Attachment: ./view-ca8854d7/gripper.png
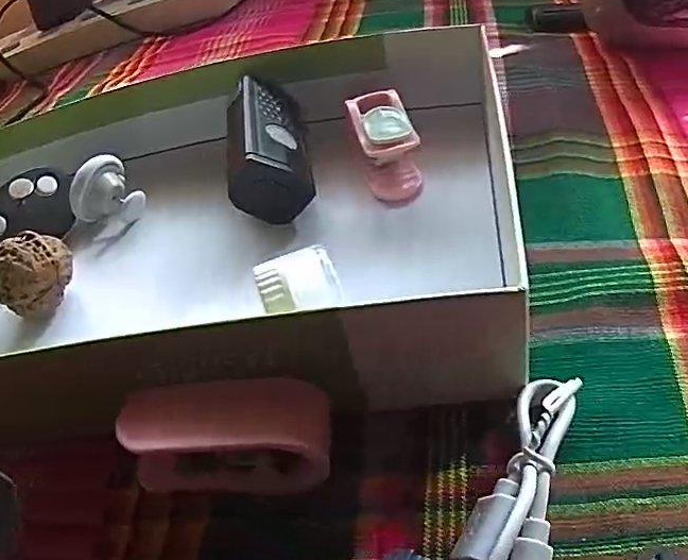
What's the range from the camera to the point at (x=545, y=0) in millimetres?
about 353mm
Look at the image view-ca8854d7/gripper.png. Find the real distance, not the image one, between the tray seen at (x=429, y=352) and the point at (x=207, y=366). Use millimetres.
about 49mm
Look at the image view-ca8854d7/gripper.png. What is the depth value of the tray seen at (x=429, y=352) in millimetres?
about 137mm
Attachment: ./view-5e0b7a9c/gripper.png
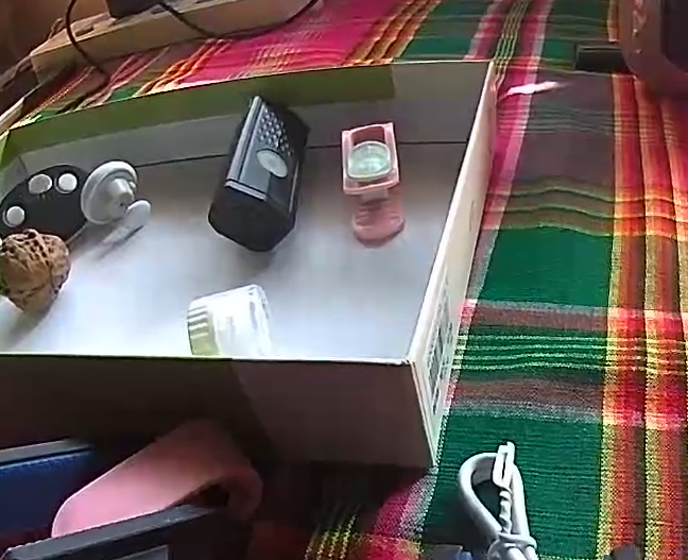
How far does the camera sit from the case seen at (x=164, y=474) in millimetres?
about 132mm
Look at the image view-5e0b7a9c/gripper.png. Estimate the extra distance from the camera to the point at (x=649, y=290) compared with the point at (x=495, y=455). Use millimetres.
about 38mm
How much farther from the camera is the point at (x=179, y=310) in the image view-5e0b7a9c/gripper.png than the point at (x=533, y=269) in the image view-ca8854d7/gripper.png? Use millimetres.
27mm
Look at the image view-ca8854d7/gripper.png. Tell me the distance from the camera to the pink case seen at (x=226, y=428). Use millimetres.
about 134mm
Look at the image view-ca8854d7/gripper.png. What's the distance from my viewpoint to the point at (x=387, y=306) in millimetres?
about 128mm
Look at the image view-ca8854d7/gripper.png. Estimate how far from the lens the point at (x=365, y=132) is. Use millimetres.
about 212mm
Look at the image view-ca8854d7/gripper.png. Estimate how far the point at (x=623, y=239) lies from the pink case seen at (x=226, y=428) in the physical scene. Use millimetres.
about 126mm
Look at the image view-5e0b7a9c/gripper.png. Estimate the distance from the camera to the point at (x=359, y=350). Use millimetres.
about 175mm
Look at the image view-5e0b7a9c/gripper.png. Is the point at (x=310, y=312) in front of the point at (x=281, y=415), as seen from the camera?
no
